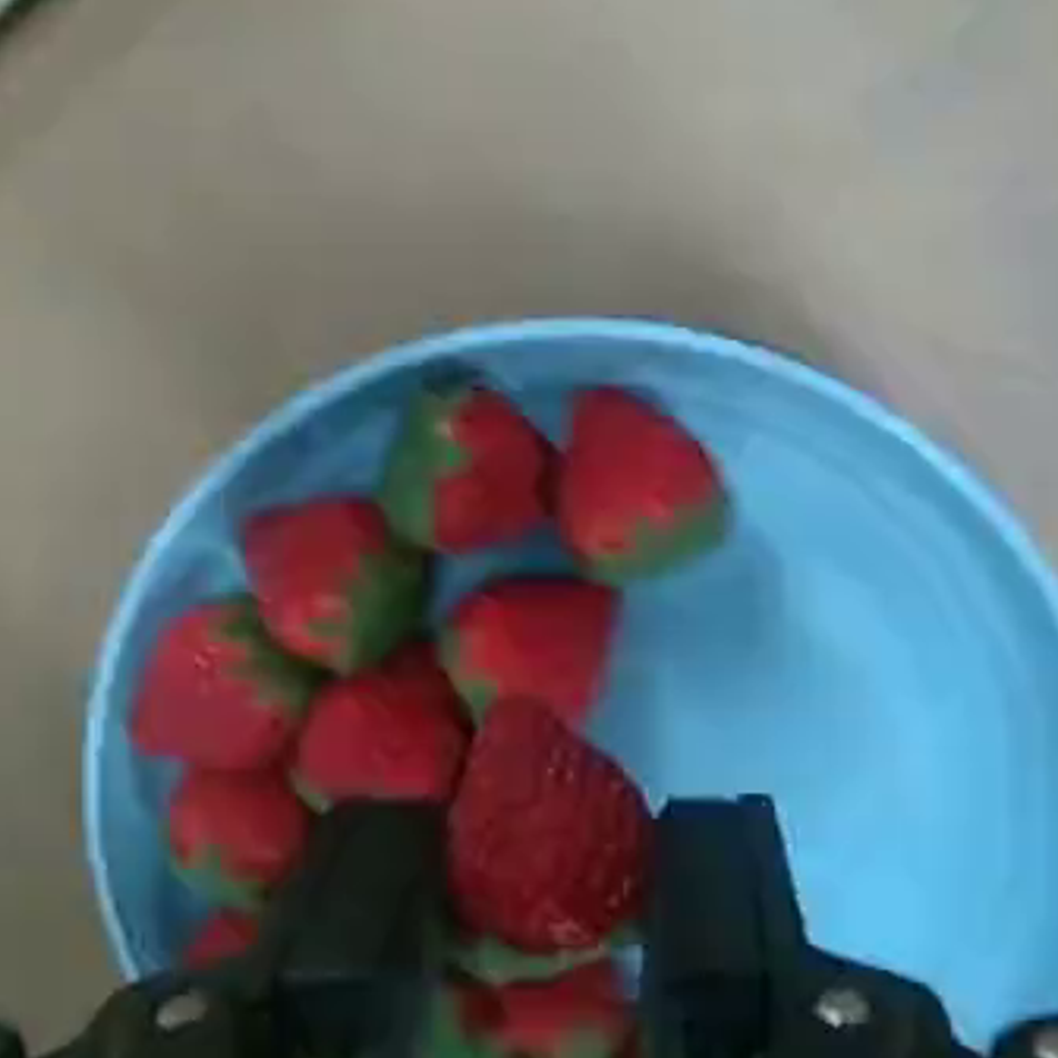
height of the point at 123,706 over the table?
~2.4cm
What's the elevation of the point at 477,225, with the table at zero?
~0.0cm
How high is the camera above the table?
~23.6cm
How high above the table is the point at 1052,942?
~2.0cm
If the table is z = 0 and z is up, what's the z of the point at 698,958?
~13.5cm
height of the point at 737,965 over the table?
~13.7cm
